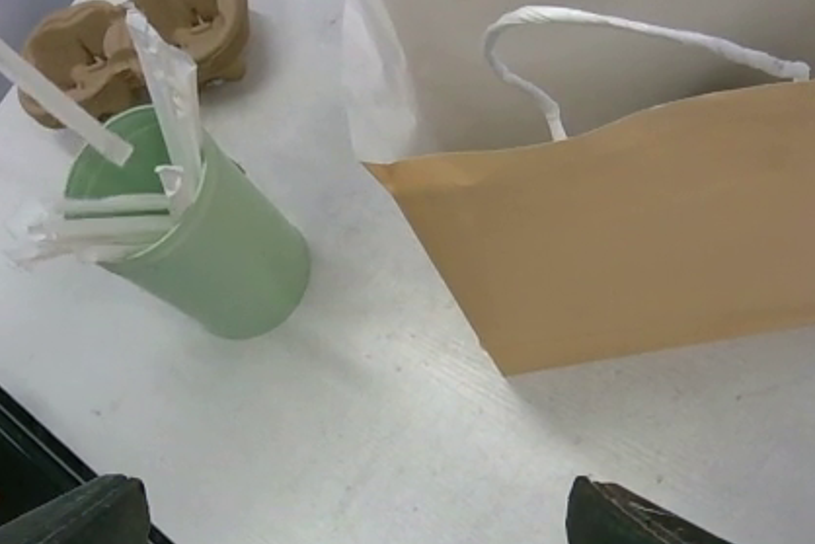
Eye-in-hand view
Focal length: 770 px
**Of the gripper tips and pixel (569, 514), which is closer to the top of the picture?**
the gripper tips

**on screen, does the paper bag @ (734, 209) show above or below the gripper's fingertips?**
above

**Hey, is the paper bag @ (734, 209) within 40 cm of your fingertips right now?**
yes

